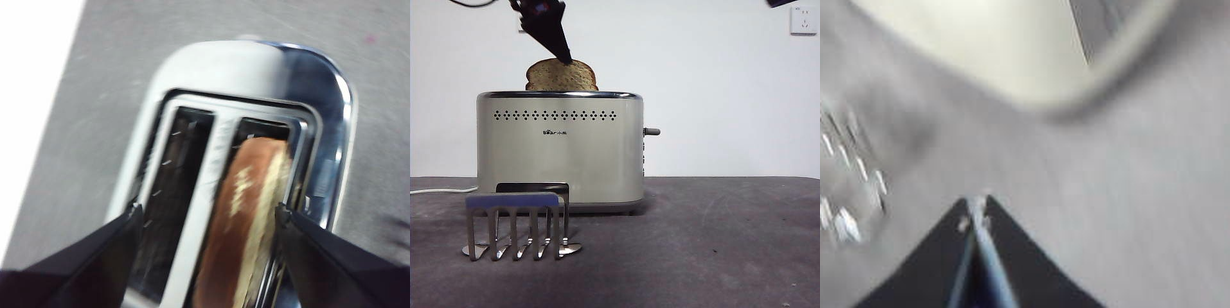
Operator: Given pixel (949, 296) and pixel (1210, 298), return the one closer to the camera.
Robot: Pixel (949, 296)
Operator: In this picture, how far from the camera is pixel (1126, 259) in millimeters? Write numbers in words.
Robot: Three hundred eighty-three millimetres
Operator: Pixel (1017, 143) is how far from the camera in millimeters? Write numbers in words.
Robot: Four hundred thirty-five millimetres
